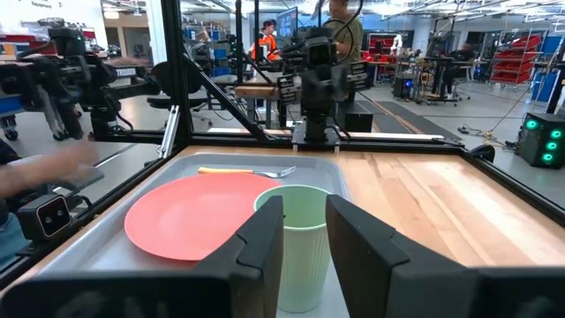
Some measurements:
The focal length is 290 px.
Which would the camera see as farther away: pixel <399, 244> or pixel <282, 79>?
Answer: Pixel <282, 79>.
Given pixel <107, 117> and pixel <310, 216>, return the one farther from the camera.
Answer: Pixel <107, 117>.
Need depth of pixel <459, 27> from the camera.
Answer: 4737 mm.
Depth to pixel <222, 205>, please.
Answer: 480 mm.
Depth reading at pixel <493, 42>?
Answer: 4659 mm.
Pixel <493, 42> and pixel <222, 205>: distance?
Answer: 5839 mm.
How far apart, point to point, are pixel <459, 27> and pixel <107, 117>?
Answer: 5626 mm.
